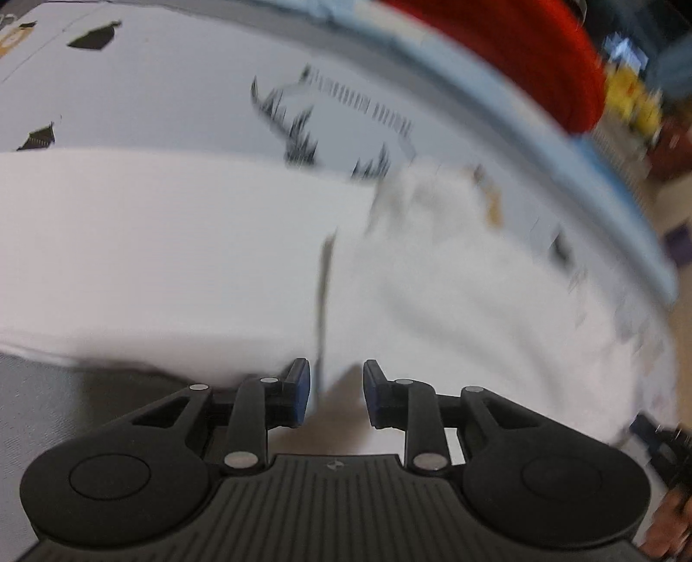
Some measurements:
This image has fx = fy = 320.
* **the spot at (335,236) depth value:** 0.221 m
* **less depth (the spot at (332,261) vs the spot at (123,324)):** the spot at (123,324)
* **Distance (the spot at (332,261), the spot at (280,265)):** 0.036 m
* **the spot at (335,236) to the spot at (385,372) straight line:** 0.097 m
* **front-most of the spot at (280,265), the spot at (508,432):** the spot at (508,432)
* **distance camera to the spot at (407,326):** 0.220 m
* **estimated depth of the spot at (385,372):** 0.201 m
